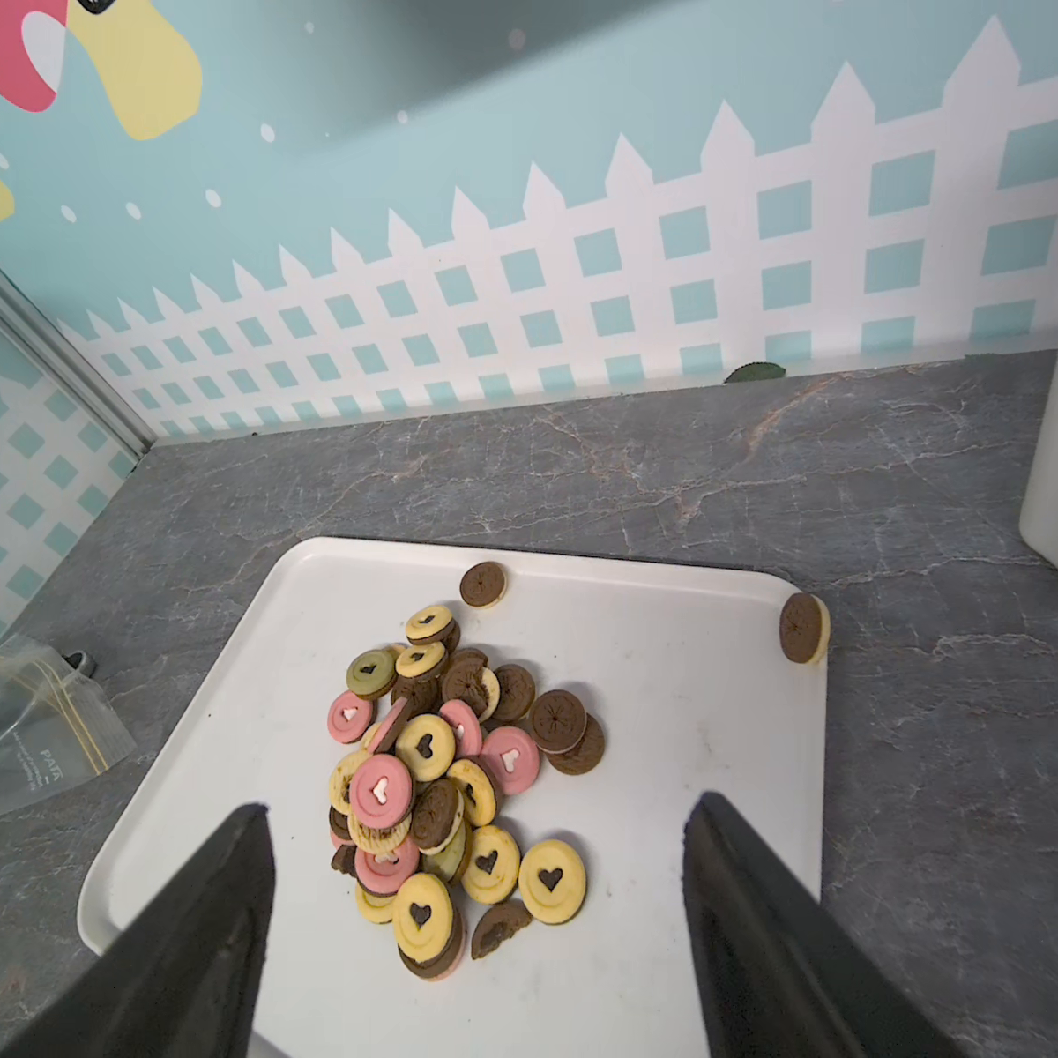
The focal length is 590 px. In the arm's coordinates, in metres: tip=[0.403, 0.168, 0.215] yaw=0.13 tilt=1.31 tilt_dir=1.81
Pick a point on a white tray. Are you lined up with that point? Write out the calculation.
White tray: pixel (651, 637)
Going straight down, the gripper lands at: (675, 1052)
Error right in the picture ≈ 0.028 m, after correcting for the viewing angle (in raw pixels, the point is left of the landing spot)
Error up in the picture ≈ 0.163 m
Picture right, in the arm's axes = (cos(yaw), sin(yaw)) = (cos(0.13), sin(0.13)) = (0.992, 0.130)
Picture up, in the arm's axes = (-sin(yaw), cos(yaw)) = (-0.130, 0.992)
Move = error right × picture right + error up × picture up = 0.028 × (0.992, 0.130) + 0.163 × (-0.130, 0.992) = (0.007, 0.165) m
Target = tip + move = (0.403, 0.168) + (0.007, 0.165) = (0.410, 0.333) m
Distance to move = √(0.007² + 0.165²) = 0.165 m
Lined up (within 0.02 m)? 0.165 ≥ 0.02, so no
